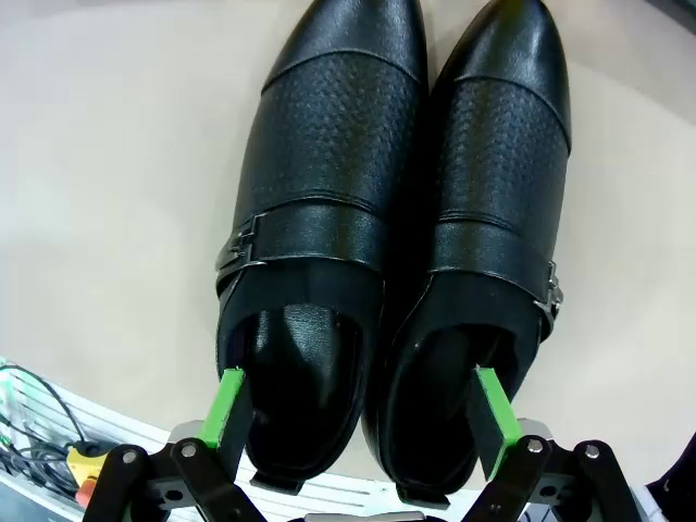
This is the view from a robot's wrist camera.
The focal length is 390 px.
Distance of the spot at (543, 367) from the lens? 24.8cm
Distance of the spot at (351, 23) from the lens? 15.5cm
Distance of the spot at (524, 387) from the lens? 25.4cm
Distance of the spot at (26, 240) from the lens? 24.0cm
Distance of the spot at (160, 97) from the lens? 20.8cm
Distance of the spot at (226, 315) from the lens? 15.8cm
